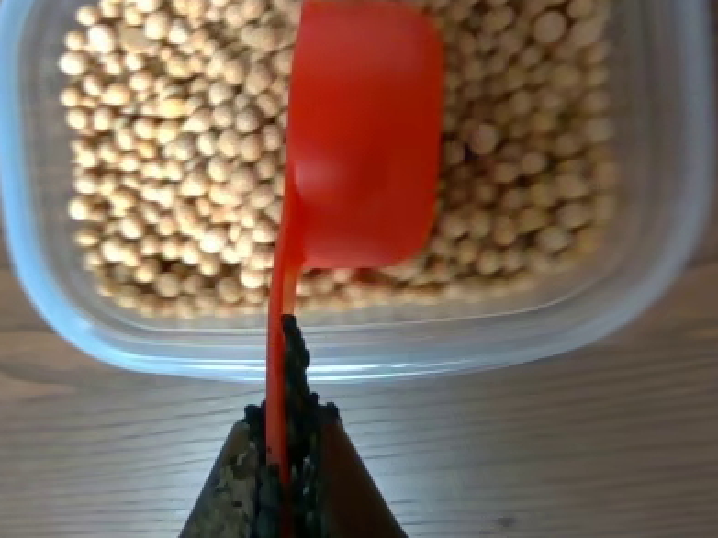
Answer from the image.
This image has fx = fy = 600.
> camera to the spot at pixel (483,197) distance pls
Looking through the camera, the spot at pixel (483,197) is about 0.152 m away.
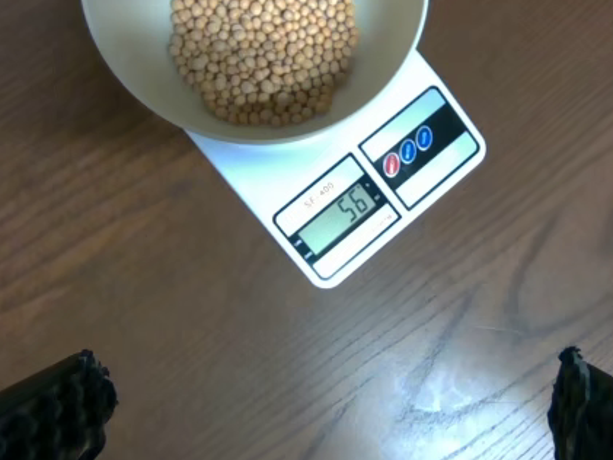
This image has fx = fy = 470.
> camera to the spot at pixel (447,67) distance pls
Looking through the camera, the spot at pixel (447,67) is about 0.331 m away.
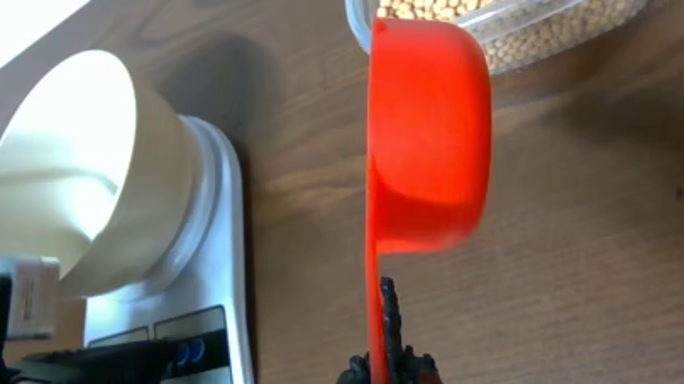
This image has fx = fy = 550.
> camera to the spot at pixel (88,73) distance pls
Looking through the camera, the spot at pixel (88,73) is about 0.386 m away.
